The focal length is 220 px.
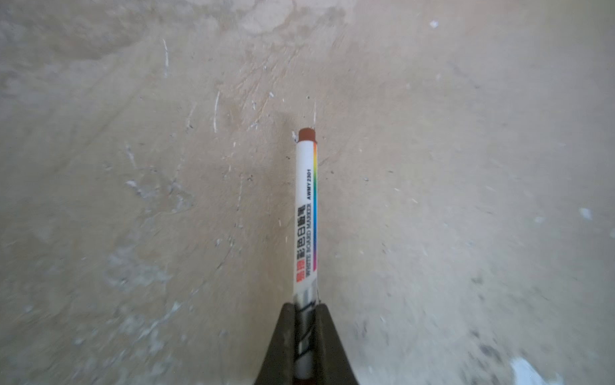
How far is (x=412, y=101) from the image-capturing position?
158 millimetres

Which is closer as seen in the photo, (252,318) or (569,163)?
(252,318)

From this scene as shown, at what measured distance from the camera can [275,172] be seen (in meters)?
0.134

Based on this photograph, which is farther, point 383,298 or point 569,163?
point 569,163

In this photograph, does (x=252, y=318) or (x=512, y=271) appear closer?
(x=252, y=318)

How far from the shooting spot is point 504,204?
0.148 meters

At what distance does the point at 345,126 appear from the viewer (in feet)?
0.481

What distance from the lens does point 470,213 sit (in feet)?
0.470

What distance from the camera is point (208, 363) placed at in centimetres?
10.7

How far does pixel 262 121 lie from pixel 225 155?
0.100 ft

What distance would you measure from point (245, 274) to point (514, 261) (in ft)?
0.526

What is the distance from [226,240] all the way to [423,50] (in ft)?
0.615

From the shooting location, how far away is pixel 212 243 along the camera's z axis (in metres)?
0.120

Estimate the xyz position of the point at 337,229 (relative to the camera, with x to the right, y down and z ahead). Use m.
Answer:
(0.017, 0.020, 0.130)

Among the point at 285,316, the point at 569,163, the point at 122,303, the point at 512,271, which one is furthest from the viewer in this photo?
the point at 569,163

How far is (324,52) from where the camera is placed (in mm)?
159

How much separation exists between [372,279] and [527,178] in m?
0.128

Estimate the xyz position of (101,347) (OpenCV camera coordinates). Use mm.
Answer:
(-96, 67, 103)

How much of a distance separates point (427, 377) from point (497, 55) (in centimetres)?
21.9

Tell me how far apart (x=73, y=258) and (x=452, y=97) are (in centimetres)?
24.7

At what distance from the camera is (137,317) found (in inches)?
4.25

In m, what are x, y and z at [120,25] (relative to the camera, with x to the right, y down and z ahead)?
(-0.123, -0.103, 0.144)

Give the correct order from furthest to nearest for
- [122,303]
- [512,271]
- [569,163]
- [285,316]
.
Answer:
[569,163] → [512,271] → [122,303] → [285,316]
